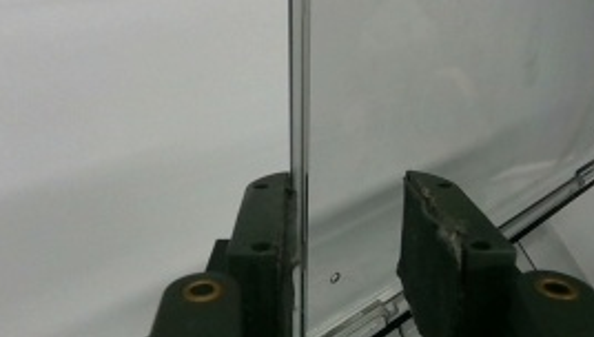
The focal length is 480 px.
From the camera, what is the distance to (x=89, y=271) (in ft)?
0.544

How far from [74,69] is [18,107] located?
0.092 ft

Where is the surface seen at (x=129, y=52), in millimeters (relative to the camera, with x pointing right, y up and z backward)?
(-74, 52, -217)

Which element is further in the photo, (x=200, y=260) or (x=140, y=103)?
(x=140, y=103)

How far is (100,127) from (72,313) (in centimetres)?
7.3

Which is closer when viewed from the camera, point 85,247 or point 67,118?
point 85,247

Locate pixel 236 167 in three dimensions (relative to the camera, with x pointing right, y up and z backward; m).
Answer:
(-0.026, 0.000, -0.208)

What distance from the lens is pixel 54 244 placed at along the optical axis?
0.544 feet

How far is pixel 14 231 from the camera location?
6.42 inches

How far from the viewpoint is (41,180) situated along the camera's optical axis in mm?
175

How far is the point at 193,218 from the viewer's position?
0.621 ft

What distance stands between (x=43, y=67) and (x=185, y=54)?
60mm

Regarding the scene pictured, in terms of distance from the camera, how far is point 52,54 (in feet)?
0.661

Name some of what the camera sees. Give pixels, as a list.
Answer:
- raised lid (462,78)

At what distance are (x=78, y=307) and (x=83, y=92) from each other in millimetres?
88

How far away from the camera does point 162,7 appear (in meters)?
0.237

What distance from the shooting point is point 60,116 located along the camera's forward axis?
19.0cm
